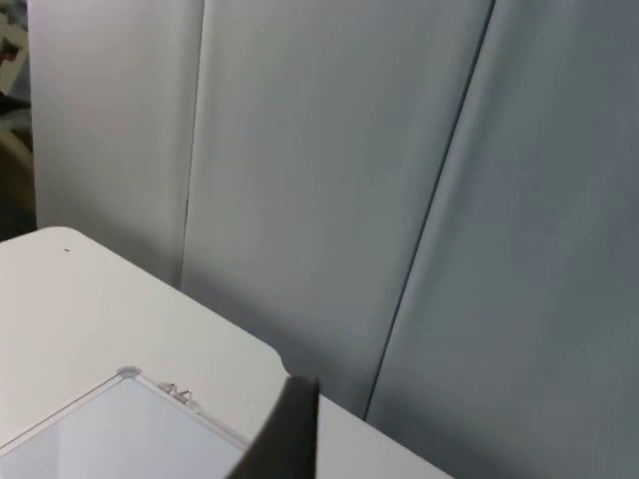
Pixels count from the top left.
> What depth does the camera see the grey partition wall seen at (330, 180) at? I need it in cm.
78.1 cm.
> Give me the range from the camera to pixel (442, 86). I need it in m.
0.651 m.
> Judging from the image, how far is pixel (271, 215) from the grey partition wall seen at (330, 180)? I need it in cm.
12.6 cm.
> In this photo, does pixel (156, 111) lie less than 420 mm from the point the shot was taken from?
No.
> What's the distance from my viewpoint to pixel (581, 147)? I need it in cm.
59.2 cm.
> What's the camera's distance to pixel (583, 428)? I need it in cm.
70.0 cm.
